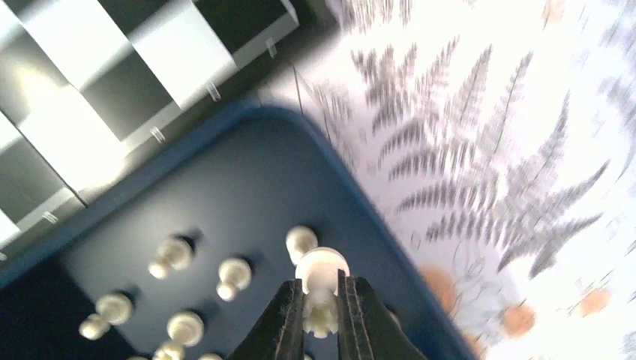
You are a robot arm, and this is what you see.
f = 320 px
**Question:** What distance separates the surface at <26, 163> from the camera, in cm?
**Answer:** 14.4 cm

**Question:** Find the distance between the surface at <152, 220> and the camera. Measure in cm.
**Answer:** 16.5 cm

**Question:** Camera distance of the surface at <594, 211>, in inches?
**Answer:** 6.7 in

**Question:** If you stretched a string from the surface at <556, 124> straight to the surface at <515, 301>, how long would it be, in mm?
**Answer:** 98 mm

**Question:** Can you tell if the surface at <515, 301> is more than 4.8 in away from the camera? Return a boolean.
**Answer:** true

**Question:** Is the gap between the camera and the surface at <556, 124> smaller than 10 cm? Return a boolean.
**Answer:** false

